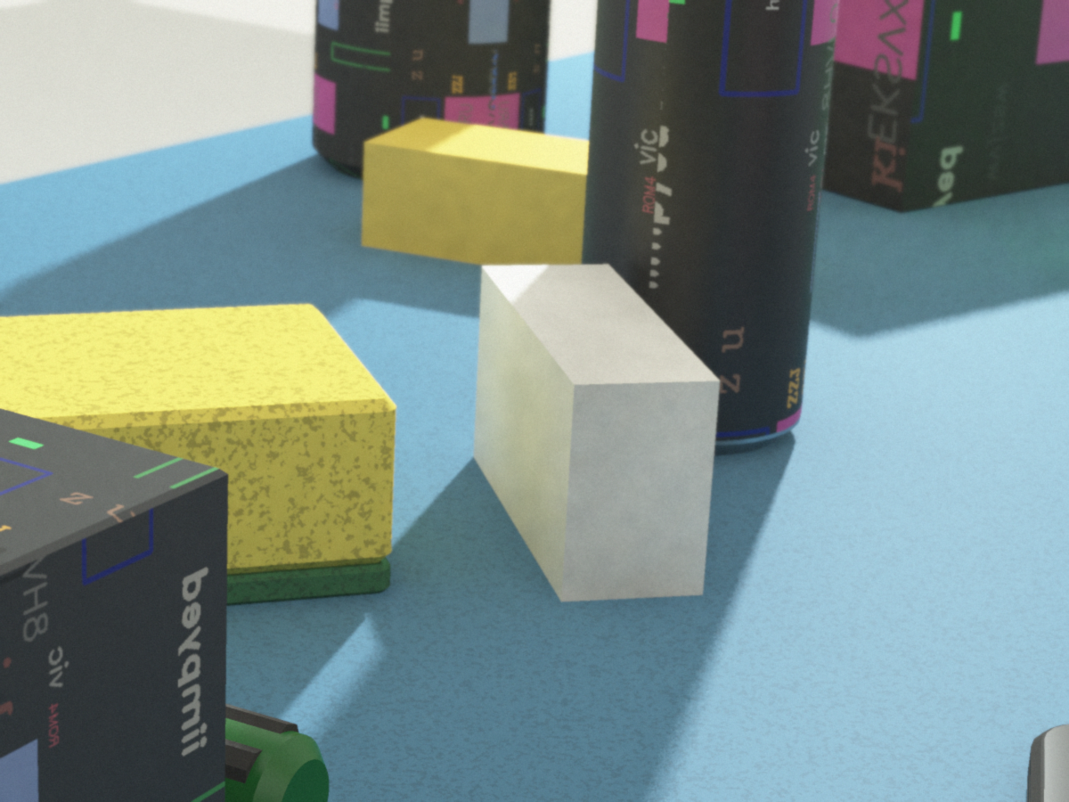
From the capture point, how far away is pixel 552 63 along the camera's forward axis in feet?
3.21

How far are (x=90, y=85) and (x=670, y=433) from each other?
201.38 inches

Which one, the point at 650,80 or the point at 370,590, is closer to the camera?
the point at 370,590

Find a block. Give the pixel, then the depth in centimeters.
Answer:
(594,431), 45.2 centimeters

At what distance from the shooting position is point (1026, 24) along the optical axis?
2.565 feet

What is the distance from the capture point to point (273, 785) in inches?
13.84

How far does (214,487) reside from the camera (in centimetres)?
30.4

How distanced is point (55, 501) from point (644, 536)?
188 mm

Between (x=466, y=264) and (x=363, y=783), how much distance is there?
0.31 metres

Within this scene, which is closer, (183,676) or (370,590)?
(183,676)

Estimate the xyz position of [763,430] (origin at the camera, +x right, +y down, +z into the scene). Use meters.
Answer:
(0.051, 0.007, 0.543)

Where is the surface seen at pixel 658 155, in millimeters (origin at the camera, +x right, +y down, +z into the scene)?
(27, -53, 520)

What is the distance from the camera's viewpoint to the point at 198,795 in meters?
0.32

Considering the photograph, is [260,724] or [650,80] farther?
[650,80]

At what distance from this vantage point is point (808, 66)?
519mm

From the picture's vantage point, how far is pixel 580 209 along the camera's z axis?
669 millimetres

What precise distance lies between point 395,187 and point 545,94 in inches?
4.36

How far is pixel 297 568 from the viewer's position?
45.5cm
